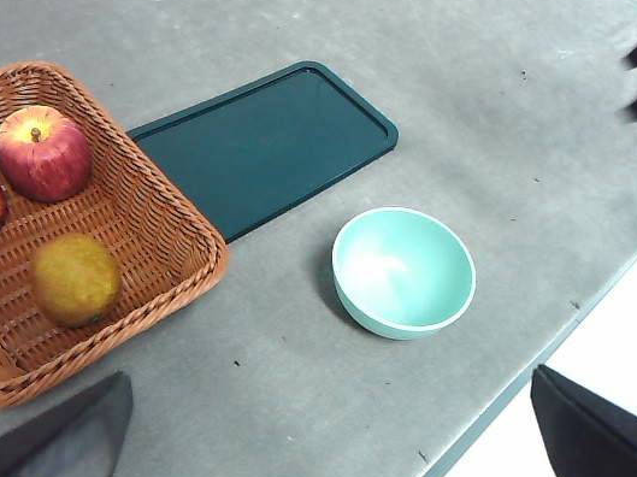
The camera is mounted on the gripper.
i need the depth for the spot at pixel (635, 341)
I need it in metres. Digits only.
0.495

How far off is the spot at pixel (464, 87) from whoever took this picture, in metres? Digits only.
0.692

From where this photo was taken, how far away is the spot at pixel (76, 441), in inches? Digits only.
3.9

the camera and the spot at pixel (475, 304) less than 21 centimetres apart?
no

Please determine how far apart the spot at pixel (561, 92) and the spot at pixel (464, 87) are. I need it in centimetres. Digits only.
13.8

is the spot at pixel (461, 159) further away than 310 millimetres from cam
yes

